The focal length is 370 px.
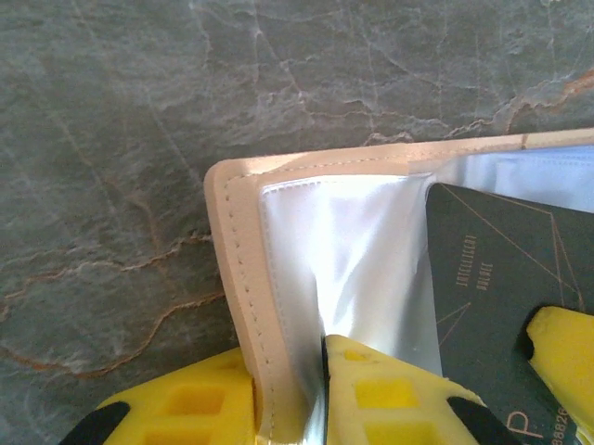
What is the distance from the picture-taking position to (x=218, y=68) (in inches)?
3.17

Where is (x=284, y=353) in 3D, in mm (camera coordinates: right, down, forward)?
(-2, 28, 78)

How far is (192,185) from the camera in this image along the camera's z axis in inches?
3.22

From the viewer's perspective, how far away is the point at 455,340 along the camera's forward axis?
4.14 inches

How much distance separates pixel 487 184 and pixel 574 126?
0.045 m

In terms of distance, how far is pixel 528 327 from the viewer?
0.103 meters

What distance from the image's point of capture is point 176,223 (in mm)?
82

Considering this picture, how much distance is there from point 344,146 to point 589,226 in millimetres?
73

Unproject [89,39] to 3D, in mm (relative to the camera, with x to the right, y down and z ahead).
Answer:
(-40, -36, 71)

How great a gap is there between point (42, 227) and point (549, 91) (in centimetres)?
14.9

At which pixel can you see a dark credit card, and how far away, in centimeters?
(505,278), 10.3 centimeters

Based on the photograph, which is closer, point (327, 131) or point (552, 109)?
point (327, 131)

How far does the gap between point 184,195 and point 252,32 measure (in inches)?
1.57

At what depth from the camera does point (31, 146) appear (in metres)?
0.070

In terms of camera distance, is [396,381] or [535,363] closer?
[396,381]

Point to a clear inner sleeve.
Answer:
[353,260]

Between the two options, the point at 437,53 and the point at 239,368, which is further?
the point at 437,53

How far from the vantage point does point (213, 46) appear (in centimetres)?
8.0

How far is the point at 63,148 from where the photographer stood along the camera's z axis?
72 mm
